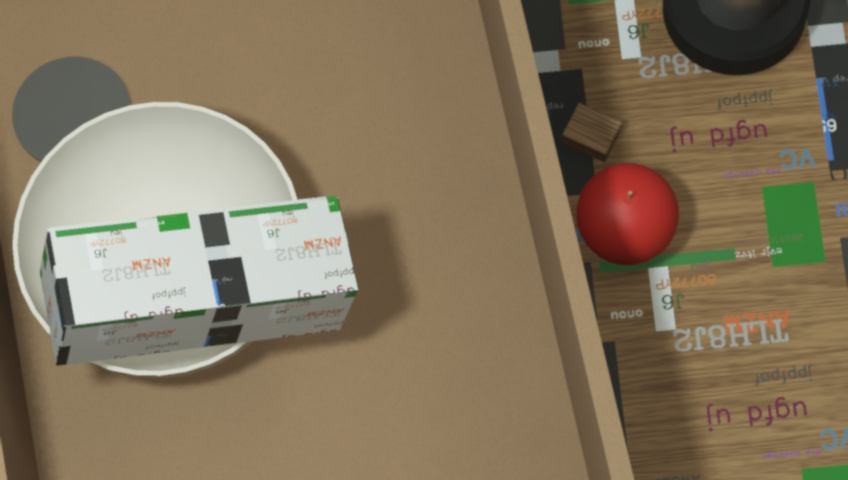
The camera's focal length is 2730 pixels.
The estimated depth of the block at <592, 132> from the camera is 6.4ft.
The box at <196, 279> is at a depth of 5.8ft.
Relative to the camera, the surface at <830, 32> sits at a depth of 6.5ft.
The distance between the camera and the surface at <297, 55> comes out to 6.5ft.
In camera coordinates, the coaster at <64, 101> has a depth of 6.5ft.
From the look of it, the surface at <310, 290> is 5.8ft from the camera.
The surface at <718, 320> lies at roughly 6.3ft from the camera.
